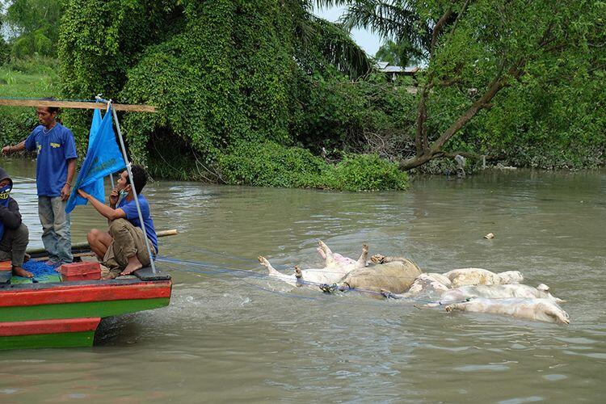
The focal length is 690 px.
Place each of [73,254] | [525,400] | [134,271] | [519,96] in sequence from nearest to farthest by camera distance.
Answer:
[525,400] < [134,271] < [73,254] < [519,96]

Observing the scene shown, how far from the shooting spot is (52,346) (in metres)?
5.97

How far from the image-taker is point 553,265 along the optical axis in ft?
31.4

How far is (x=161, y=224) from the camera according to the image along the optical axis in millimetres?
12273

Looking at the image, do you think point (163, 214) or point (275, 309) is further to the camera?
point (163, 214)

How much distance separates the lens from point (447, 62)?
1819cm

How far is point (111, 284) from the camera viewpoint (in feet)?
19.4

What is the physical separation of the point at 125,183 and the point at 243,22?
14.2 m

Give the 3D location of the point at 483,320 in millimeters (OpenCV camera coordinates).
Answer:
(1816, 1190, 6898)

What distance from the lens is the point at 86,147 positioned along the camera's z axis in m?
19.8

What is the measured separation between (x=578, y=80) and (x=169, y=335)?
13.9 meters

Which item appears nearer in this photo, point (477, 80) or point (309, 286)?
point (309, 286)

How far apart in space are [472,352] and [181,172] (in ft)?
50.5

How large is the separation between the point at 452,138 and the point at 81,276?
56.8ft

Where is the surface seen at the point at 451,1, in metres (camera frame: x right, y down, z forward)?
(3.98, -5.39, 18.42)

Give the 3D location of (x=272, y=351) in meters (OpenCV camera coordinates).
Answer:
(-0.26, 1.28, 5.88)

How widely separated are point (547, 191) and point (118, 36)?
12.4m

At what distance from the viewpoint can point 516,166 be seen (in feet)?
84.8

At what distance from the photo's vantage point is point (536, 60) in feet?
57.2

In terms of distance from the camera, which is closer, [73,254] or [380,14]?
[73,254]

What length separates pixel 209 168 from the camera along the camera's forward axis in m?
19.7

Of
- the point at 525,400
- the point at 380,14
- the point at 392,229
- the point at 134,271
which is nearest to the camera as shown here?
the point at 525,400

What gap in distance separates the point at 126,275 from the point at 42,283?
802 mm
